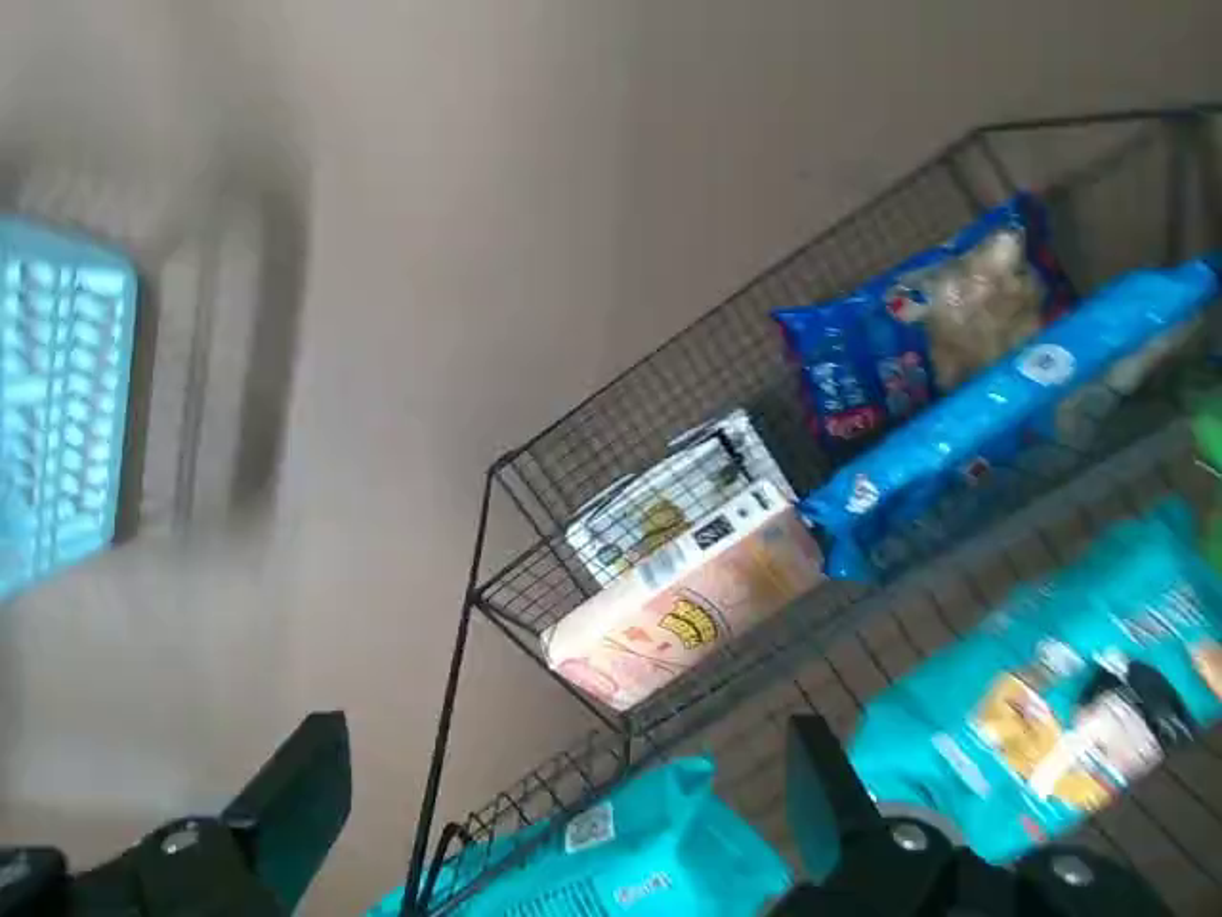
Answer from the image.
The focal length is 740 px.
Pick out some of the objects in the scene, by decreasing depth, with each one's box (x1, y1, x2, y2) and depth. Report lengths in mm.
1. black wire basket rack: [401, 105, 1222, 915], 516 mm
2. light blue plastic basket: [0, 218, 137, 598], 515 mm
3. pink snack box: [540, 481, 825, 711], 391 mm
4. long blue snack package: [800, 260, 1218, 583], 365 mm
5. long blue snack package: [430, 757, 792, 917], 213 mm
6. teal snack bag: [850, 501, 1222, 864], 196 mm

